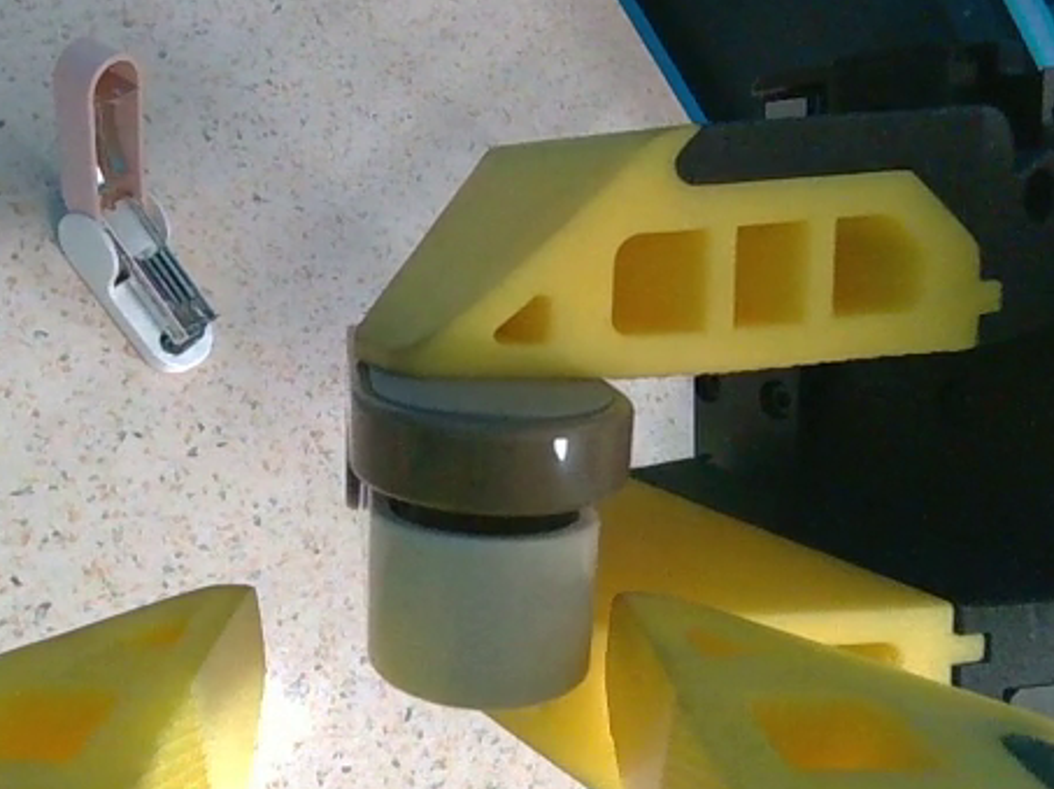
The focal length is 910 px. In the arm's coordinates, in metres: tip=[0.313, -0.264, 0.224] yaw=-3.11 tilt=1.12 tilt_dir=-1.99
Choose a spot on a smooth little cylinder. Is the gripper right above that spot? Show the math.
Smooth little cylinder: at (480, 552)
Going straight down, the gripper lands at: (433, 638)
Offset right in the picture: about -0.007 m, ignoring height (the point only appears right of the landing spot because of the viewpoint)
Offset up in the picture: about 0.005 m
Picture right, in the arm's axes = (cos(yaw), sin(yaw)) = (cos(-3.11), sin(-3.11)) = (-1.000, -0.032)
Picture up, in the arm's axes = (-sin(yaw), cos(yaw)) = (0.032, -1.000)
Move = offset right * picture right + offset up * picture up = -0.007 * (-1.000, -0.032) + 0.005 * (0.032, -1.000) = (0.007, -0.005) m
Goal = tip + move = (0.313, -0.264) + (0.007, -0.005) = (0.320, -0.269) m
Distance to move = sqrt(0.007^2 + (-0.005)^2) = 0.009 m
Lined up (within 0.02 m)? 0.009 < 0.02, so yes
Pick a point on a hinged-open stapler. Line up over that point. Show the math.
Hinged-open stapler: at (131, 226)
Going straight down, the gripper lands at: (433, 638)
Offset right in the picture: about 0.030 m, ignoring height (the point only appears left of the landing spot because of the viewpoint)
Offset up in the picture: about 0.147 m
Picture right, in the arm's axes = (cos(yaw), sin(yaw)) = (cos(-3.11), sin(-3.11)) = (-1.000, -0.032)
Picture up, in the arm's axes = (-sin(yaw), cos(yaw)) = (0.032, -1.000)
Move = offset right * picture right + offset up * picture up = 0.030 * (-1.000, -0.032) + 0.147 * (0.032, -1.000) = (-0.025, -0.148) m
Goal = tip + move = (0.313, -0.264) + (-0.025, -0.148) = (0.288, -0.412) m
Distance to move = sqrt((-0.025)^2 + (-0.148)^2) = 0.150 m
Lined up before the move (within 0.02 m)? 0.150 >= 0.02, so no
